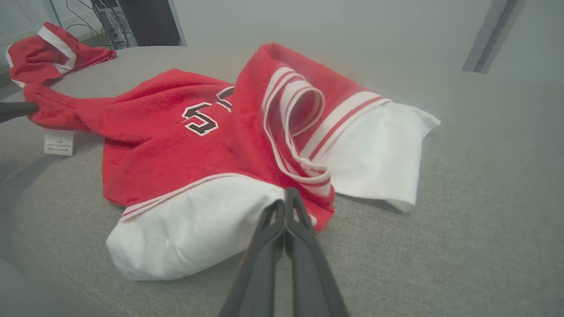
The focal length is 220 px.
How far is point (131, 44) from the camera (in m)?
1.344
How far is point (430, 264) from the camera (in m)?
0.144
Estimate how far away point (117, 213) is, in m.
0.193
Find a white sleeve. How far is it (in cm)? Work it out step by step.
Pixel: (371, 159)
Edges: (337, 137), (420, 163)
Apparent span = √((420 - 337)² + (163 - 137)²) = 87 px
Actual span ≈ 7.0 cm
Distance = focal length × actual span / apparent span = 220 × 7.0 / 87 = 17.7 cm
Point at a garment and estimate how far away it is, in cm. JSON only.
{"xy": [50, 54], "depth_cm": 39.6}
